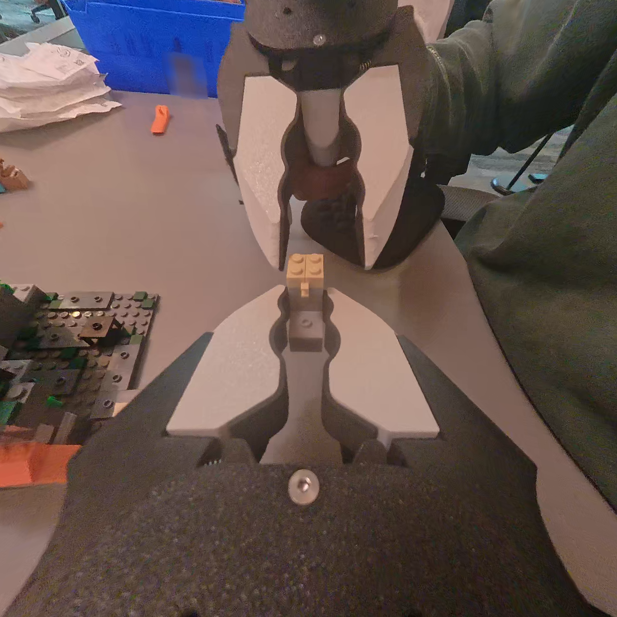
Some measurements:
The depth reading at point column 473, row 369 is 20.6 cm.
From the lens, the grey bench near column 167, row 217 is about 27.1 cm away.
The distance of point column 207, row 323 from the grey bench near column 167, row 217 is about 14.3 cm.
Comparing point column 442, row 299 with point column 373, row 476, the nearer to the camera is point column 373, row 476.
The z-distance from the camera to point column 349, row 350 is 8.7 cm.
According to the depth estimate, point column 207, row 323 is 20.6 cm from the camera.
